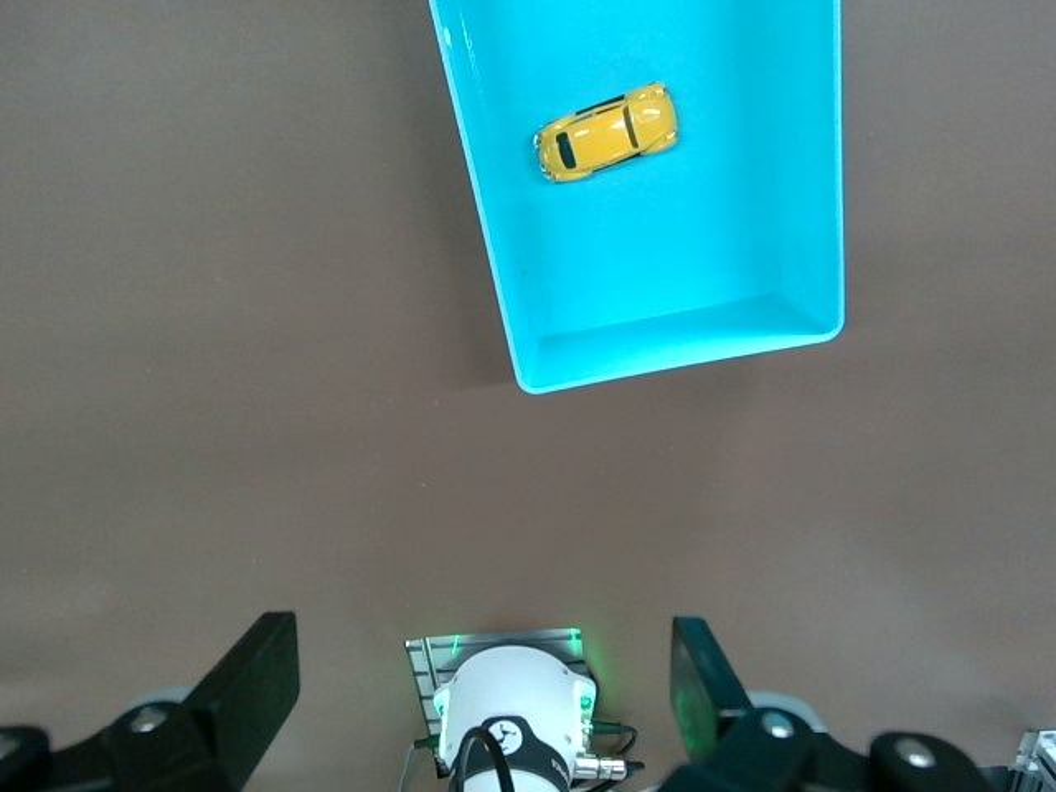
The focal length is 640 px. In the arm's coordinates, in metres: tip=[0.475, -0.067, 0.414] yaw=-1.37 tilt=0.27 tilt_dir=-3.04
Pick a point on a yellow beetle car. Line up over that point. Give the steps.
Yellow beetle car: pixel (614, 131)
Where the gripper would land: (525, 285)
Offset right in the image ≈ 0.069 m
Offset up in the image ≈ 0.123 m
Image right, in the arm's axes = (cos(yaw), sin(yaw)) = (cos(-1.37), sin(-1.37)) = (0.199, -0.980)
Image up, in the arm's axes = (-sin(yaw), cos(yaw)) = (0.980, 0.199)
Move = offset right * image right + offset up * image up = 0.069 * (0.199, -0.980) + 0.123 * (0.980, 0.199) = (0.134, -0.043) m
Goal = tip + move = (0.475, -0.067) + (0.134, -0.043) = (0.609, -0.110) m
Distance to move = sqrt(0.134^2 + (-0.043)^2) = 0.141 m
Lined up to begin with (within 0.02 m)? 0.141 >= 0.02, so no
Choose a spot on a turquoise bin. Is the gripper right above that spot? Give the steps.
Turquoise bin: pixel (690, 254)
Where the gripper would land: (525, 285)
Offset right in the image ≈ 0.140 m
Offset up in the image ≈ 0.026 m
Image right, in the arm's axes = (cos(yaw), sin(yaw)) = (cos(-1.37), sin(-1.37)) = (0.199, -0.980)
Image up, in the arm's axes = (-sin(yaw), cos(yaw)) = (0.980, 0.199)
Move = offset right * image right + offset up * image up = 0.140 * (0.199, -0.980) + 0.026 * (0.980, 0.199) = (0.053, -0.132) m
Goal = tip + move = (0.475, -0.067) + (0.053, -0.132) = (0.528, -0.199) m
Distance to move = sqrt(0.053^2 + (-0.132)^2) = 0.142 m
Lined up (within 0.02 m)? 0.142 >= 0.02, so no
